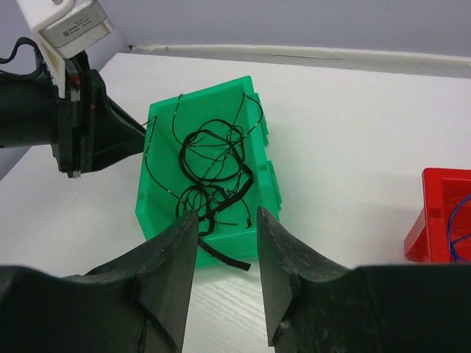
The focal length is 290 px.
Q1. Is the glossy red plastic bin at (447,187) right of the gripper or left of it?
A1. Right

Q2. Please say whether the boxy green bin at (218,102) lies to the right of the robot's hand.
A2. No

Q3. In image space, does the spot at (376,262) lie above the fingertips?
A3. No

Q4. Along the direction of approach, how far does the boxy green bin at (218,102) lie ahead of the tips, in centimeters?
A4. 18.9 cm

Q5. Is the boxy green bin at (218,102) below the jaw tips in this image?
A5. No

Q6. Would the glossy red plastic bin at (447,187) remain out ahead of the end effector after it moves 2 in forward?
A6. No

